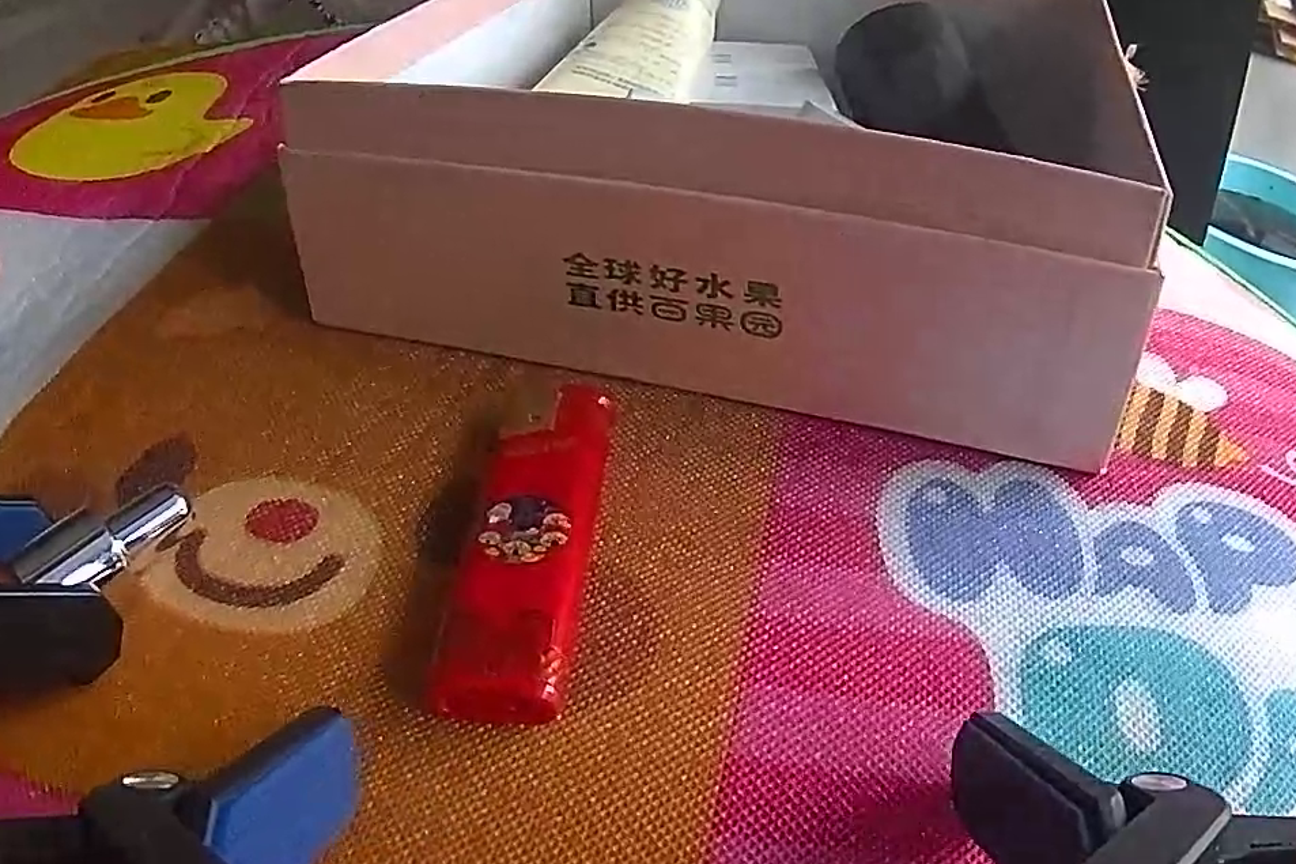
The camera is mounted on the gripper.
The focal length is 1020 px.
From where the picture was taken, the red lighter at column 503, row 655 is about 6.4 inches away.
Seen from the camera, the pink box at column 851, row 274 lies at a depth of 7.8 inches.
The cream tube at column 648, row 46 is at a depth of 11.5 inches.
The red lighter at column 503, row 655 is approximately 0.9 inches in width.
